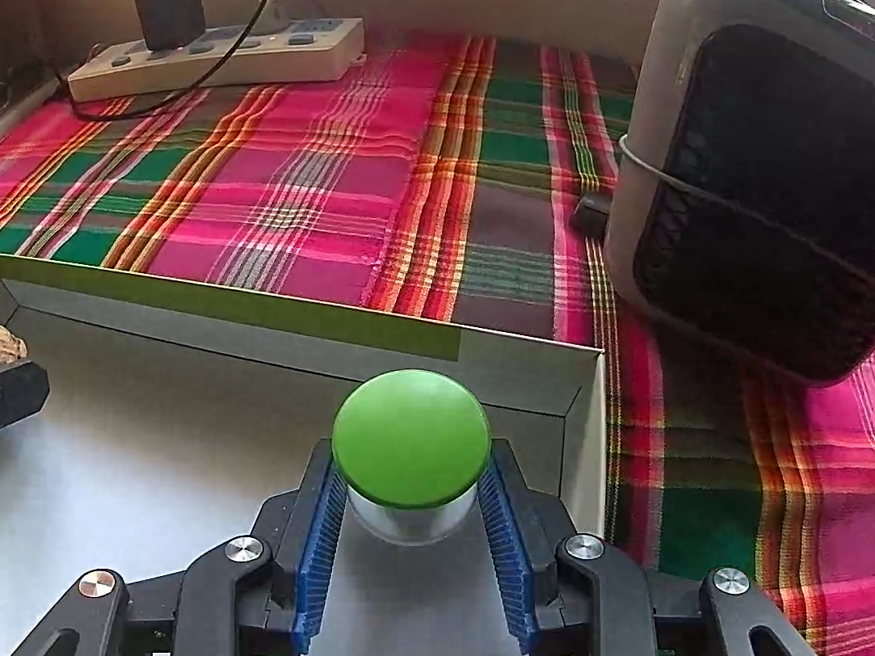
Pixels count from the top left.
Which direction, as seen by the camera, would carry the green-topped knob toward the dark heater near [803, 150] rather than away from it: left or right?
Answer: Right
To stop the dark heater from being pushed sideways into the green-topped knob, which side of the dark heater should a stopper go on, left or right, as the camera sees it?
Answer: Left
